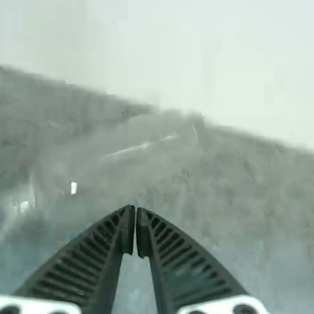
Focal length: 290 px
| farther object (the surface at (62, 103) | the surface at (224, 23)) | the surface at (62, 103) |
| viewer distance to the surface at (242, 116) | 226 millimetres |
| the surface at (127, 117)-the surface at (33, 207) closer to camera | the surface at (33, 207) |
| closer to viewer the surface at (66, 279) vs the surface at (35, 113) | the surface at (66, 279) |
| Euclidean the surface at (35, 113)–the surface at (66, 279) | 152 millimetres |
